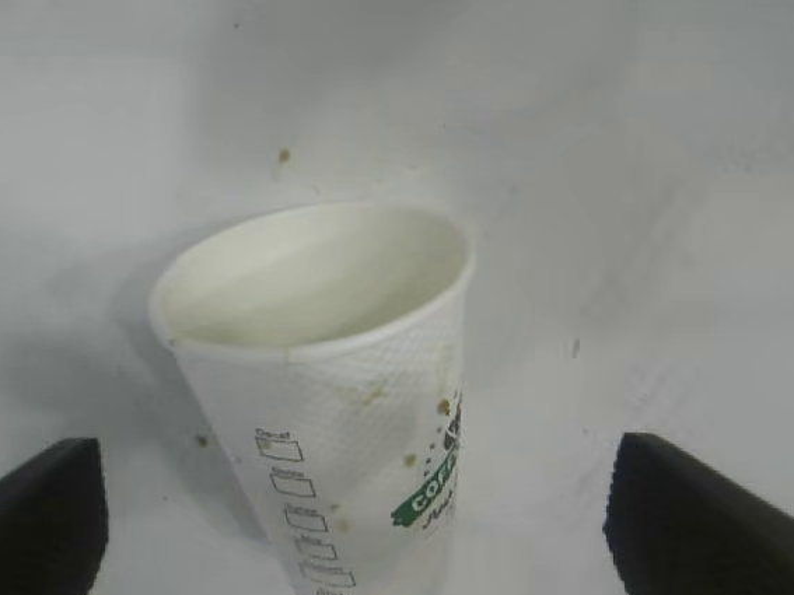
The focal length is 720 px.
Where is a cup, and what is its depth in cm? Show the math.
Location: (310, 321)
Edges: (289, 582), (318, 206)
Size in the image = √((318 − 289)² + (582 − 206)²) = 377 px
Physical size ≈ 11.4 cm
Depth = focal length × physical size / size in the image = 720 × 11.4 / 377 = 21.8 cm
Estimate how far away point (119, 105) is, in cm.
21.9
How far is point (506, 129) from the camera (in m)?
0.206
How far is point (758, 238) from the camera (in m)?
0.209
